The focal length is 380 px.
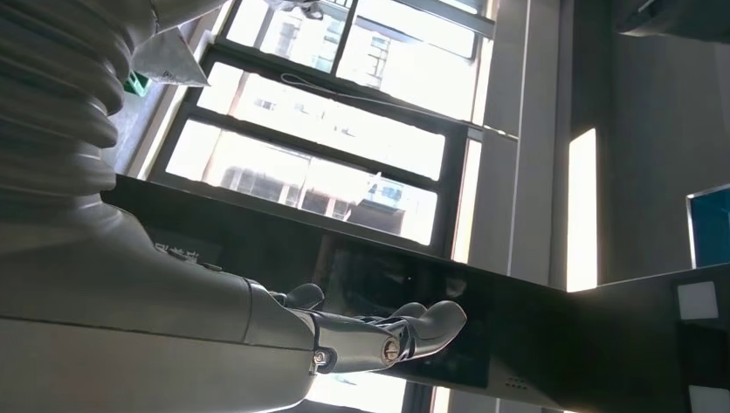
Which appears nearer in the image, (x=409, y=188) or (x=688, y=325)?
(x=688, y=325)

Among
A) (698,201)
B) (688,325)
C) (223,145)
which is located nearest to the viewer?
(688,325)

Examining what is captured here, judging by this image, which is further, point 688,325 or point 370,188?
point 370,188

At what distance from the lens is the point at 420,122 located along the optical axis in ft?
11.213

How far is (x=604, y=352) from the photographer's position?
439 millimetres

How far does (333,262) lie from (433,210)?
9.220ft

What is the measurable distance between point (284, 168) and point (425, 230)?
4.098 feet

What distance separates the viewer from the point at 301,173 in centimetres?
298.6

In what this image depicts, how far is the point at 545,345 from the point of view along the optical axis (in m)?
0.477

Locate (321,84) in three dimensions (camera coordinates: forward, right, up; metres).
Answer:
(3.204, -0.368, 1.040)

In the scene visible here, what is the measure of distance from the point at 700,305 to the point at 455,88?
358.7 cm

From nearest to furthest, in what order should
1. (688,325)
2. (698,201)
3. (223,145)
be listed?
1. (688,325)
2. (698,201)
3. (223,145)

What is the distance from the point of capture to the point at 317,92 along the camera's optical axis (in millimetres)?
3192

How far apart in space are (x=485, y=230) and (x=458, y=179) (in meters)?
0.516

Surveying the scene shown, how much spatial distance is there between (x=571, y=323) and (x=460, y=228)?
2.695m

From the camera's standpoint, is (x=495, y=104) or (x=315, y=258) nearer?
(x=315, y=258)

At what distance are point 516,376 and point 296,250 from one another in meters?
0.309

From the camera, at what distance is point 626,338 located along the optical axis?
420mm

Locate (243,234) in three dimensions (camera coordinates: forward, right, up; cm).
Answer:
(42.1, -13.7, -3.2)

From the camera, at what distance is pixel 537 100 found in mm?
3593

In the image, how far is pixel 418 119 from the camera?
134.70 inches

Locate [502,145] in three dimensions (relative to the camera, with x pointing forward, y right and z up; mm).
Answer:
(3412, 1249, 555)

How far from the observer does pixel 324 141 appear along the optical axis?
3093 mm
